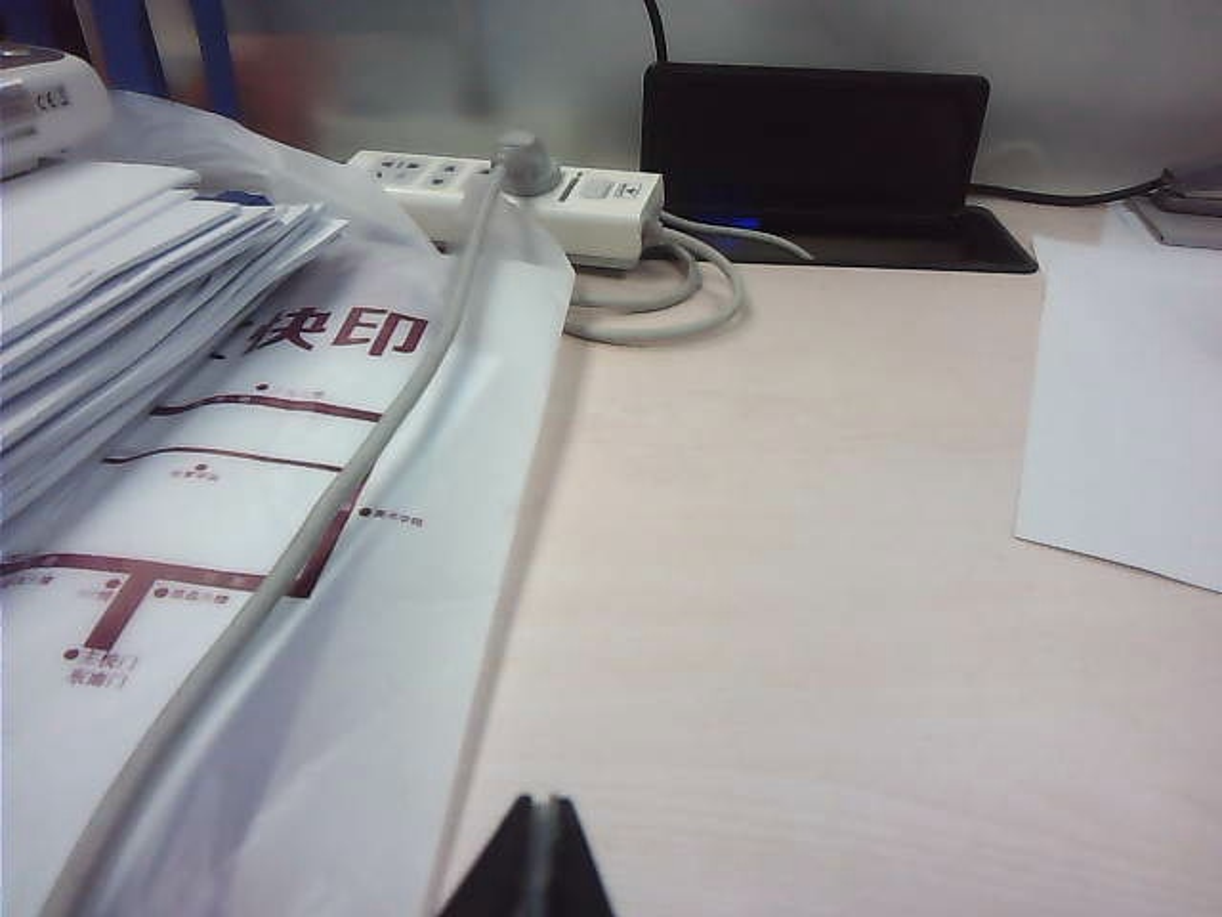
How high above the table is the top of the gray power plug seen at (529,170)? 6.9 centimeters
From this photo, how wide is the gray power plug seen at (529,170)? 2.8 centimeters
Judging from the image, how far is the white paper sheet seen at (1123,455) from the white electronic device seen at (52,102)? 48.6 centimeters
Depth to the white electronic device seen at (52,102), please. 37.3 centimeters
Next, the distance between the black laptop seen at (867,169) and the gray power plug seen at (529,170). 24.5 centimeters
